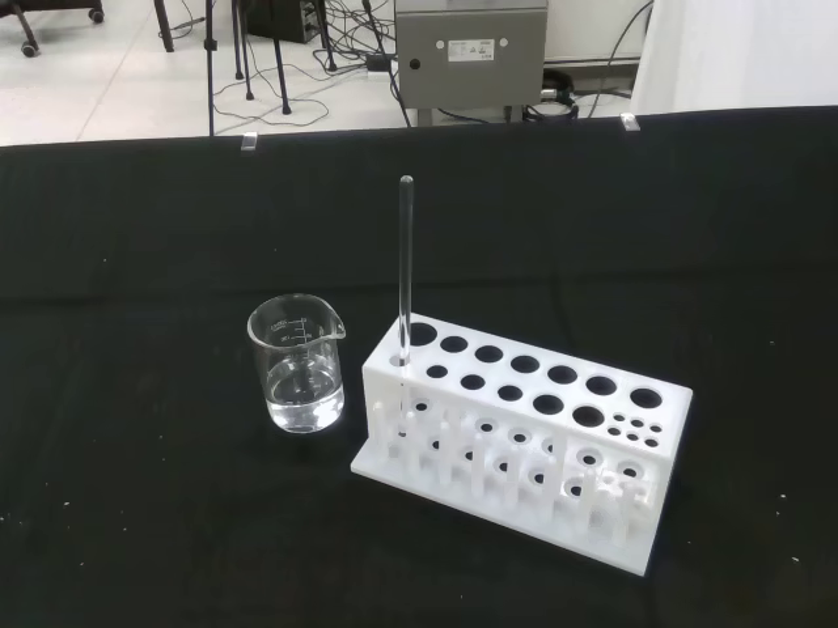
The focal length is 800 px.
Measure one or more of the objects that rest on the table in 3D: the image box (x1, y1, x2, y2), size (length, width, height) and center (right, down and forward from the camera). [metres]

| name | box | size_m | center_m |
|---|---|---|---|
| white test tube rack | [352, 315, 691, 574] | [0.225, 0.098, 0.090] | [0.070, 0.090, 0.596] |
| glass beaker | [247, 294, 346, 433] | [0.070, 0.067, 0.100] | [-0.095, 0.042, 0.653] |

